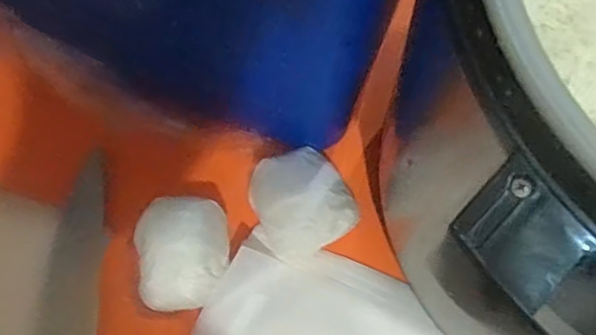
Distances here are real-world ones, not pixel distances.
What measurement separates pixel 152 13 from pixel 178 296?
0.755 feet

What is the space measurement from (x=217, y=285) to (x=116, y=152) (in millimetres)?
155

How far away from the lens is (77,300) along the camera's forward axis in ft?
1.742

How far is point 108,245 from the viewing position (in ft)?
1.819

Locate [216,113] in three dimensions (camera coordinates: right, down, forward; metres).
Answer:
(-0.073, -0.048, 0.570)

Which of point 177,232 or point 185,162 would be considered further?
point 185,162

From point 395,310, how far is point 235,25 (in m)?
0.273

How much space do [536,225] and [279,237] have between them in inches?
12.27

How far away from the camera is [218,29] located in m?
0.543

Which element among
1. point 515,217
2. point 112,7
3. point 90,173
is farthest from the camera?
point 90,173

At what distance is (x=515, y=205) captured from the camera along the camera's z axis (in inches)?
9.25

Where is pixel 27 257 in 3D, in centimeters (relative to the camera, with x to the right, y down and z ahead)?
(-22.9, 7.6, 54.1)

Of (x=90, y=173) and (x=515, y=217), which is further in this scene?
(x=90, y=173)

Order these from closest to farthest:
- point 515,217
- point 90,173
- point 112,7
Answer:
point 515,217 < point 112,7 < point 90,173

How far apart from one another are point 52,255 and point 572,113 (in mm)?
446

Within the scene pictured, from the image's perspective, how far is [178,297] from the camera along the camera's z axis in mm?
502

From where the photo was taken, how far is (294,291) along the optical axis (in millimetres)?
519

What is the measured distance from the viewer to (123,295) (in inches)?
20.82

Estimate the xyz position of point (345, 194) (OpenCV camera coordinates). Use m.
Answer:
(0.040, 0.023, 0.540)

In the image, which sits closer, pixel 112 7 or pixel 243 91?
pixel 112 7

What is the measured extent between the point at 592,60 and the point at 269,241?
0.279m

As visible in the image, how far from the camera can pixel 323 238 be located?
0.517 m

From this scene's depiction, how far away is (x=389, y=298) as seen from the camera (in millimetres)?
529
